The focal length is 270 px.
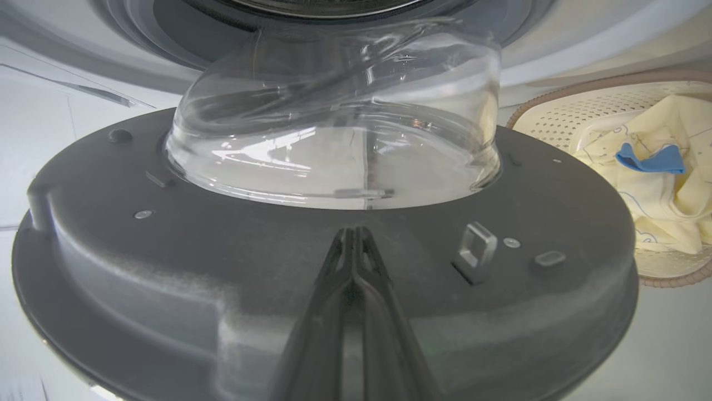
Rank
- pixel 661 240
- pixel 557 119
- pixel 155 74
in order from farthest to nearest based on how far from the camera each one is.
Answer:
pixel 557 119 → pixel 661 240 → pixel 155 74

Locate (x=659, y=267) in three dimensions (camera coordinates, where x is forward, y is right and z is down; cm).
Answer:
(31.2, 36.0, 8.1)

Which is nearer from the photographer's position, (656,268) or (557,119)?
(656,268)

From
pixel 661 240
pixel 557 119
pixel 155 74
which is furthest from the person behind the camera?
pixel 557 119

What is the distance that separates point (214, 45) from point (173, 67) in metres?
0.045

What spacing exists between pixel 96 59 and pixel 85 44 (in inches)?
0.62

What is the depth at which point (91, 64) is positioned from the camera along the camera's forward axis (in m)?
0.220

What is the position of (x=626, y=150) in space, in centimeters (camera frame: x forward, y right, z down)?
(33.5, 33.8, -6.1)

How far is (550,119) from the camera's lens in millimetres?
406

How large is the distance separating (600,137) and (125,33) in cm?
56.9

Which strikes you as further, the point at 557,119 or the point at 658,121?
the point at 557,119

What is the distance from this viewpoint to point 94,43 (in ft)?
0.680

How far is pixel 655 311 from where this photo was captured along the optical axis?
0.375 metres

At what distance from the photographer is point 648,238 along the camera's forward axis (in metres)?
0.310

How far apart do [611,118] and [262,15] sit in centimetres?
44.6

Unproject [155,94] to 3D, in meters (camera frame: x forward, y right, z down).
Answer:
(0.289, -0.213, -0.111)

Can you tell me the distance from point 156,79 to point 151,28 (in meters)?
0.088

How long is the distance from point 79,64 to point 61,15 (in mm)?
50

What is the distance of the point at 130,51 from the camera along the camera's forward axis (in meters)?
0.223

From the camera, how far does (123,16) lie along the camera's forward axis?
180 millimetres

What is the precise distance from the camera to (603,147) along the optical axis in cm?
38.5

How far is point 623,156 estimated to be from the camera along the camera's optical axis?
0.334 meters
